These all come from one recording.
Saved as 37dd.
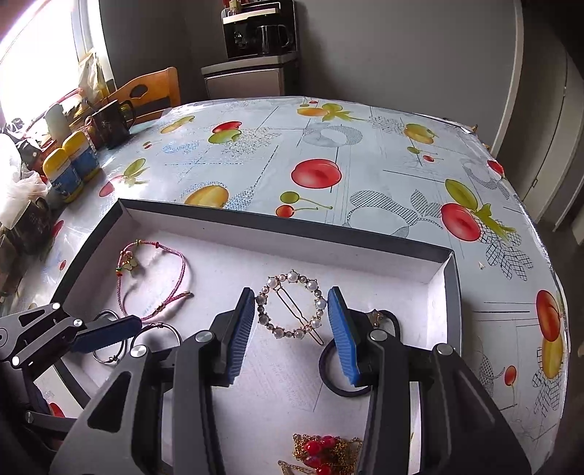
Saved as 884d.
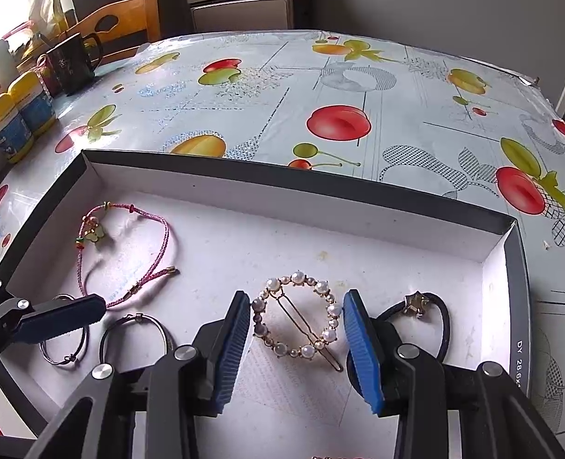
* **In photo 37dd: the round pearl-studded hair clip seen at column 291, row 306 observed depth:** 142mm
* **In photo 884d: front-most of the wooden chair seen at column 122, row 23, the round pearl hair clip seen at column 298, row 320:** the round pearl hair clip
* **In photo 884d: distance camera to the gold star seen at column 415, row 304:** 124mm
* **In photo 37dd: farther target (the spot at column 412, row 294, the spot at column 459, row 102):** the spot at column 459, row 102
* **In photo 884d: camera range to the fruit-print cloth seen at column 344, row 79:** 282mm
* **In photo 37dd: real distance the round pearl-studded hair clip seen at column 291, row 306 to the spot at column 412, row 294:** 86mm
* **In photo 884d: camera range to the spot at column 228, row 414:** 107mm
